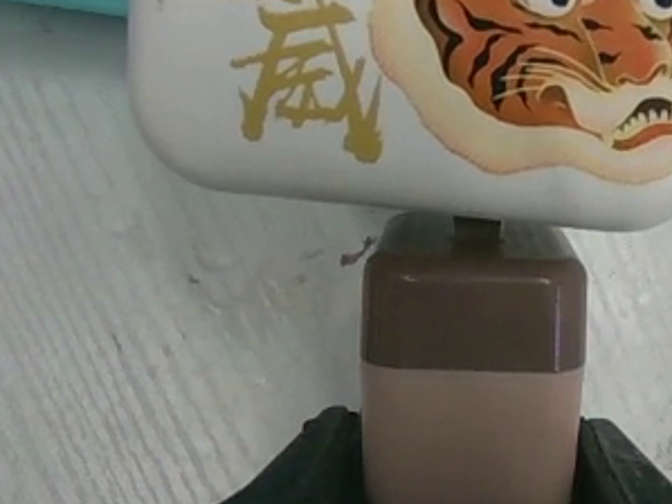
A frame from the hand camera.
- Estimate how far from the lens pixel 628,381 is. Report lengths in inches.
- The camera is 6.7 inches from pixel 628,381.
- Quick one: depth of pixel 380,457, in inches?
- Close to 4.6 inches.
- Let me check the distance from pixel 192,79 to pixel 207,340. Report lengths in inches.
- The distance is about 3.1 inches.
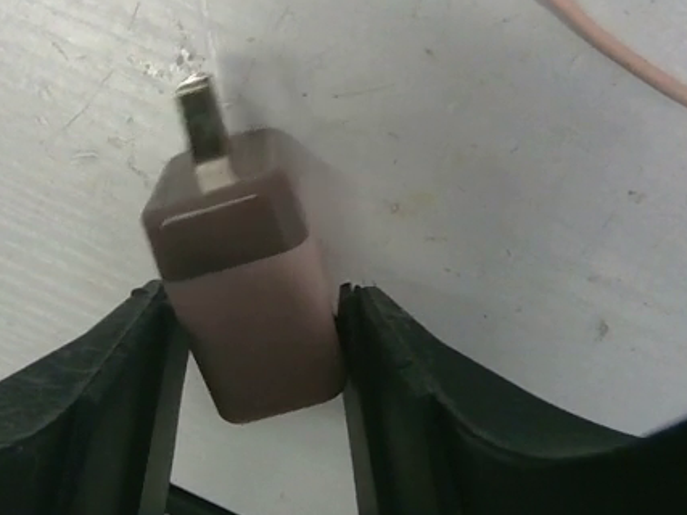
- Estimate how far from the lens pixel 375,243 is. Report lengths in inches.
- The camera is 6.2 inches from pixel 375,243.
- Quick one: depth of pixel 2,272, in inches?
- Close to 6.5 inches.
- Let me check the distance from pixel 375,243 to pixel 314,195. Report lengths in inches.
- The distance is about 0.7 inches.
